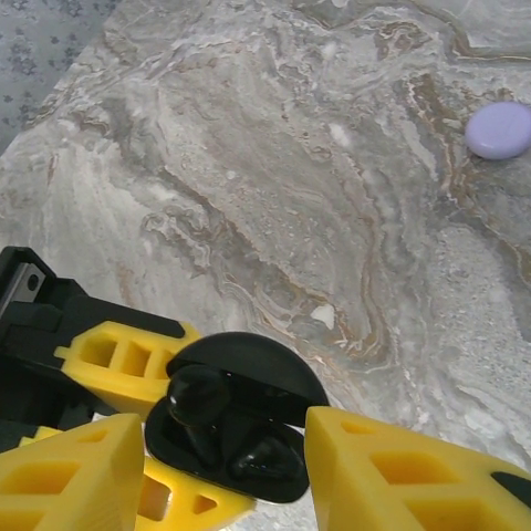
How long is a straight line from the fingertips to the open round black charging case at (243, 371) (cm)?
The gap is 2.0cm.
How far must the arm move sideways so the gripper is aligned with the pale lilac disc at (501, 128) (cm)?
That's 22.5cm to the right.
After a 20cm push forward along its pointing axis, is the end effector still shy of the pale lilac disc at (501, 128)? Return a boolean.
True
